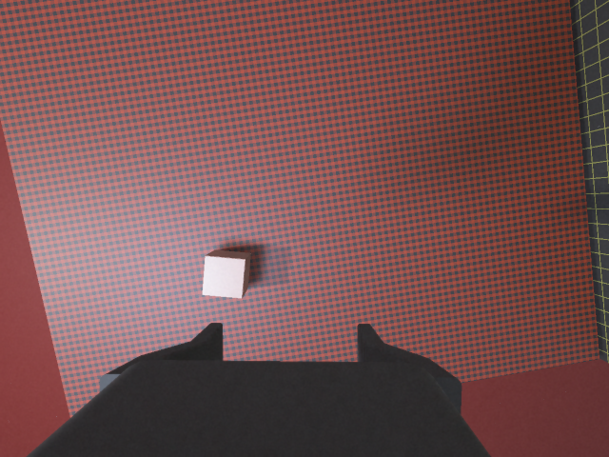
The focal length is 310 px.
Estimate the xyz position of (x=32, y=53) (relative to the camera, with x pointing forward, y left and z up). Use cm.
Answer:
(39.3, 34.0, 21.8)

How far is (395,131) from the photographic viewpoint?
415 mm

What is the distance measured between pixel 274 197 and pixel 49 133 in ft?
0.977

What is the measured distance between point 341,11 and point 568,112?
330mm

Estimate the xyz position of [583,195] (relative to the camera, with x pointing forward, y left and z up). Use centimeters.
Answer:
(43.0, -38.2, 4.5)

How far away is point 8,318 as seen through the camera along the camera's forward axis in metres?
1.206

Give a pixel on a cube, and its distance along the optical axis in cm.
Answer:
(225, 273), 37.4 cm

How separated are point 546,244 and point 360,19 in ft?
1.286

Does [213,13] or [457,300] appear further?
[457,300]

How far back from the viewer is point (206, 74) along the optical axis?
40.1 centimetres

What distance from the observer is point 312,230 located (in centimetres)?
42.2

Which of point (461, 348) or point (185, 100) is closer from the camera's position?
point (185, 100)

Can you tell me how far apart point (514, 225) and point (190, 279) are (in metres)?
0.446

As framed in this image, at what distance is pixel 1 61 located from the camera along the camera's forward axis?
39.2 centimetres

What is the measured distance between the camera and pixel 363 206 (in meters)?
0.421

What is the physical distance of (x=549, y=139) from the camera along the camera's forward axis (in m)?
0.422

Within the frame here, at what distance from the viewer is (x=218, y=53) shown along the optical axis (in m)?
0.400

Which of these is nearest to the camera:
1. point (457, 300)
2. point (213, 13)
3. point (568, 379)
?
point (213, 13)
